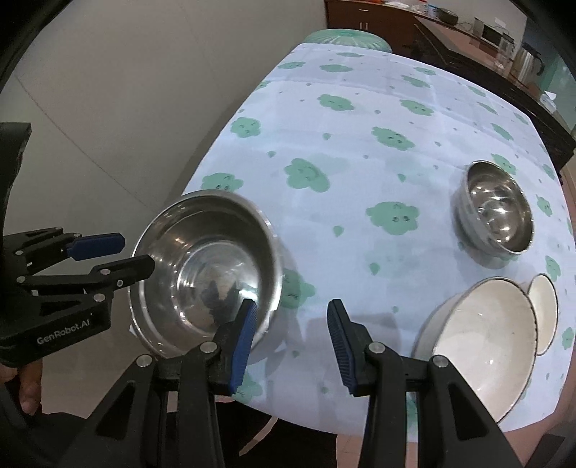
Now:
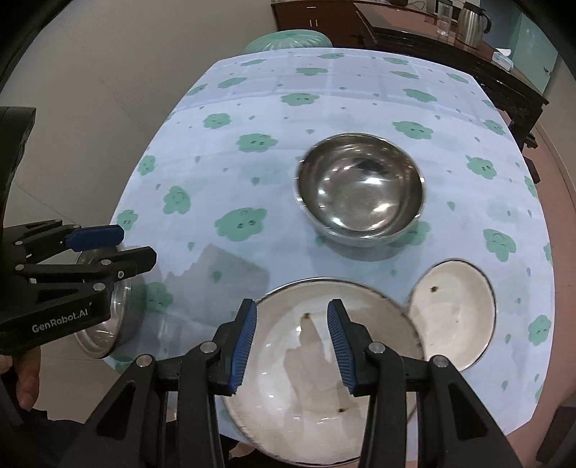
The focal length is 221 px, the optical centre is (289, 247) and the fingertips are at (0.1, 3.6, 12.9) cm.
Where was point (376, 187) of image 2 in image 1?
[502, 212]
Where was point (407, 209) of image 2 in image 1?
[524, 235]
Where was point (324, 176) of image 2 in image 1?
[473, 192]
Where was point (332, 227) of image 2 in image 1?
[486, 237]
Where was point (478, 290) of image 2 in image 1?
[547, 299]
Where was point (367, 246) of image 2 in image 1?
[494, 256]
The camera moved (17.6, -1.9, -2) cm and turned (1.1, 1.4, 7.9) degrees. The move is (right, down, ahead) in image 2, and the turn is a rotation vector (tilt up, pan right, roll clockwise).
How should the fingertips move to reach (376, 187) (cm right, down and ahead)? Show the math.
Match in image 1: (502, 212)
Lens distortion: too large to triangulate
Depth ≈ 21.1 cm
Right of the camera ≈ 8.9 cm
Down from the camera ≈ -6.3 cm
From the fingertips = (right, down, depth) - fingertips = (8.9, -6.3, 21.1) - (0.1, 3.6, 12.9) = (8.8, -9.9, 8.2) cm
Between the fingers? no
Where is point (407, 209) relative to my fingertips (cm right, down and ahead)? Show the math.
Match in image 1: (524, 235)
Lens distortion: too large to triangulate
Depth ≈ 18.3 cm
Right of the camera ≈ 10.9 cm
Down from the camera ≈ -3.6 cm
From the fingertips = (right, down, depth) - fingertips = (10.9, -3.6, 18.3) - (0.1, 3.6, 12.9) = (10.8, -7.2, 5.4) cm
Between the fingers? no
